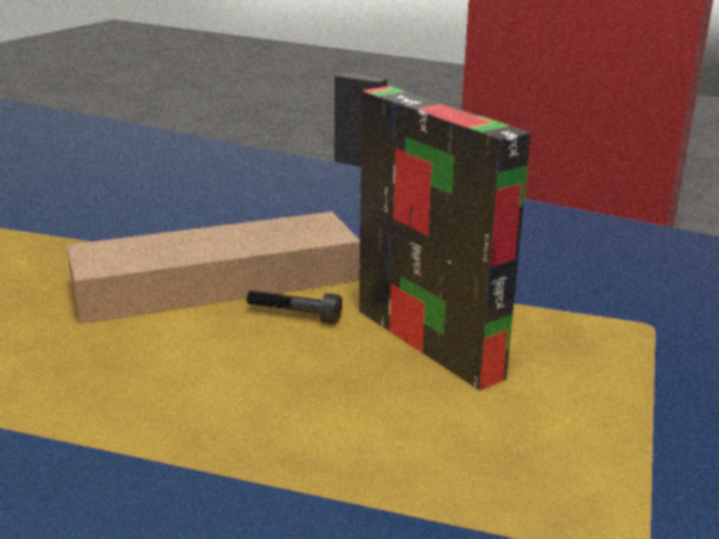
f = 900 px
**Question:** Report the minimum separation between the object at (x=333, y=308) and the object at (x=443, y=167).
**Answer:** Approximately 1.4 cm

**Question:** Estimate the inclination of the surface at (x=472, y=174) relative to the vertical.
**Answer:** Approximately 0°

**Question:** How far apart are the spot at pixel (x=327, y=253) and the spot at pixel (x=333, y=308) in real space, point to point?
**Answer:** Approximately 7.3 cm

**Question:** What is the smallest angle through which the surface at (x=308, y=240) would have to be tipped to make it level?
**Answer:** Approximately 1°

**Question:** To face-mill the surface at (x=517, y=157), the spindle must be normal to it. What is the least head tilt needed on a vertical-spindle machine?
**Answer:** Approximately 90°

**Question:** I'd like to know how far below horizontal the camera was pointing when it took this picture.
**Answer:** Approximately 25°

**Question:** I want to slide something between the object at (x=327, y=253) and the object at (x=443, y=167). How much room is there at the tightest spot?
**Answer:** Approximately 4.5 cm

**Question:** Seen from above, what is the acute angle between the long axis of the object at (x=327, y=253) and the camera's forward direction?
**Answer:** Approximately 69°

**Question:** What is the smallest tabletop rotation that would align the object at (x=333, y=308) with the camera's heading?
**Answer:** Approximately 76°

